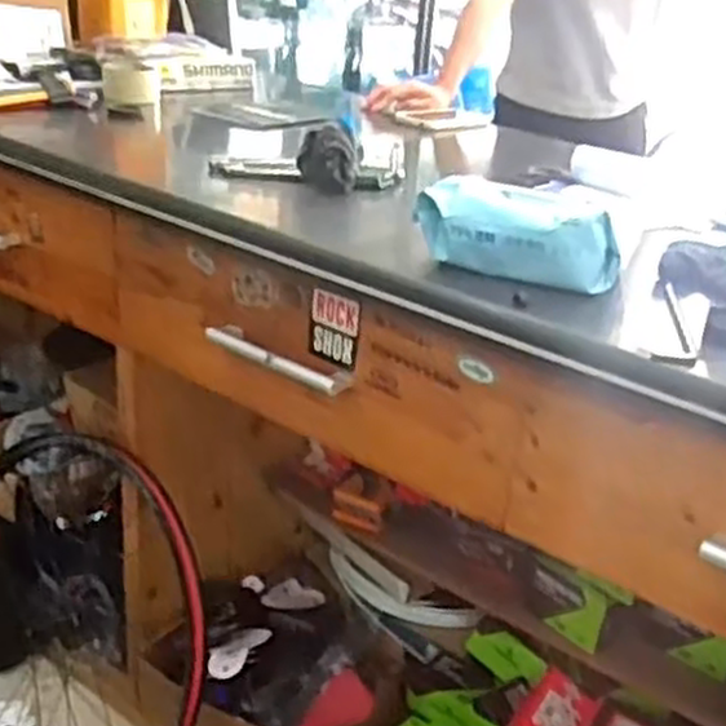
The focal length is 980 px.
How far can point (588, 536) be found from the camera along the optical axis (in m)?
0.84

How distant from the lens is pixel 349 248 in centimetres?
116.6

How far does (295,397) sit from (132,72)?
788 mm

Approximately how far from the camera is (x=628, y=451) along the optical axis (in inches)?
30.99

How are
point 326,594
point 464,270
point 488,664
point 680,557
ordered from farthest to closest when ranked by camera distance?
point 326,594 > point 488,664 > point 464,270 > point 680,557

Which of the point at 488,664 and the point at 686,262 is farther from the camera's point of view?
the point at 488,664

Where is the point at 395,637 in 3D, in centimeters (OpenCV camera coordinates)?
(5.0, 41.2, 143.1)

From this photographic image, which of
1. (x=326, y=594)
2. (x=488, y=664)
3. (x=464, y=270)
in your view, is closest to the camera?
(x=464, y=270)

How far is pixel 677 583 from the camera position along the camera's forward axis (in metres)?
0.79

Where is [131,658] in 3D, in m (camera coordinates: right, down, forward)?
(-0.335, 0.431, 1.408)

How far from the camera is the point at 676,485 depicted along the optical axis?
76.8 cm

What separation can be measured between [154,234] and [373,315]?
13.59 inches

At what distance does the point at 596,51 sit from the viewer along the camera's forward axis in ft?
6.46

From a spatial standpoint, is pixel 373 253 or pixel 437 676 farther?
pixel 437 676

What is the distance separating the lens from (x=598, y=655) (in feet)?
3.77

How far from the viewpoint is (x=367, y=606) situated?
148.7cm

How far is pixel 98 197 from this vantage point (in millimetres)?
1214

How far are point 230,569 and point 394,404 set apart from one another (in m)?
0.63

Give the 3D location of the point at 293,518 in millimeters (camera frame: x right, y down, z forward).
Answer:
(-106, 244, 1514)

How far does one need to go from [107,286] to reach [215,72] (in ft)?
2.20

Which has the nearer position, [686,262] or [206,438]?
[686,262]

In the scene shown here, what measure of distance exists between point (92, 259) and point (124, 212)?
9.4 cm

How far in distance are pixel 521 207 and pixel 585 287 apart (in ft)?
0.30
